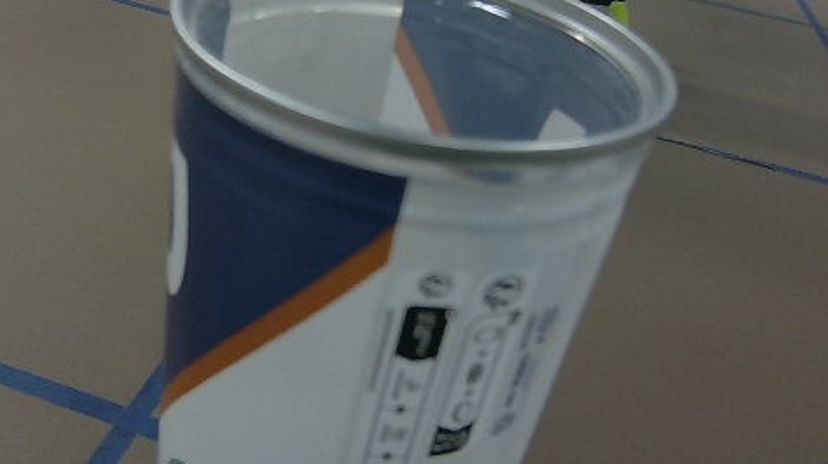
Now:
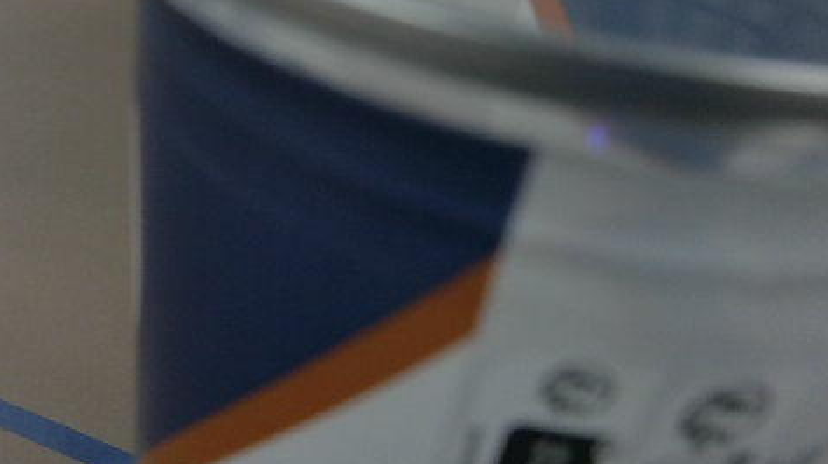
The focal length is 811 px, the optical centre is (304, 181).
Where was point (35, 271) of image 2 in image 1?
[30, 259]
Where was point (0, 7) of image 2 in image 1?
out of view
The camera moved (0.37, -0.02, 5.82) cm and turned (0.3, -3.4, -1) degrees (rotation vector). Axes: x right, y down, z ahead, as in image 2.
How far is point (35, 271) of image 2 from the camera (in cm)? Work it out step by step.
In image 1: (30, 259)
Lens distortion: small
Without the rotation = (30, 259) rotated by (-0.3, 3.4, 1) degrees = (81, 258)
Disparity in x = 81 − 35 = 46 px
Pixels from centre = 81 − 304 = -223 px
Depth = (focal length × move right − pixels from centre × move ahead) ÷ disparity = (811 × 0.37 − (-223) × 5.82) ÷ 46 = (300.07 − (-1297.86)) ÷ 46 = 1597.93 ÷ 46 = 34.7 cm
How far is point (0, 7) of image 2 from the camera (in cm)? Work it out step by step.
In image 1: out of view, so can't triangulate
Depth ≈ 57.9 cm
